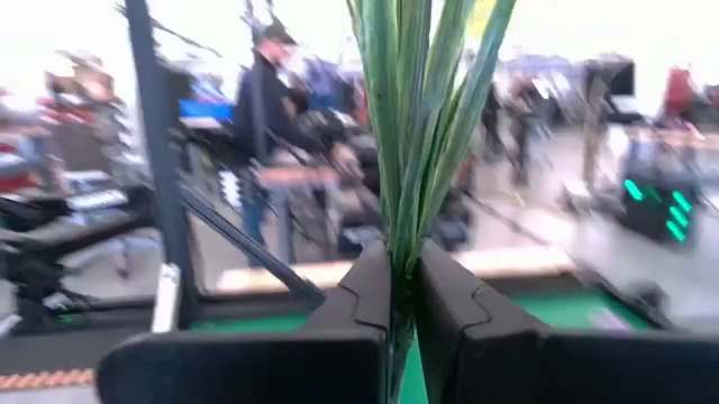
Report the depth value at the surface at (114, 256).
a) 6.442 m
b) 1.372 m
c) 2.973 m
c

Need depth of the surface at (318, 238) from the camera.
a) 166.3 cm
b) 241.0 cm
b

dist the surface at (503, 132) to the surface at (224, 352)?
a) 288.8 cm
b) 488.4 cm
b

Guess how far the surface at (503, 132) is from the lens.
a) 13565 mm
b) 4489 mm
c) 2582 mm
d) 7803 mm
b

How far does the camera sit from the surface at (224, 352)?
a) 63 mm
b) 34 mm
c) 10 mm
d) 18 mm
b

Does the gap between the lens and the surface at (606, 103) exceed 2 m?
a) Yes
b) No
a

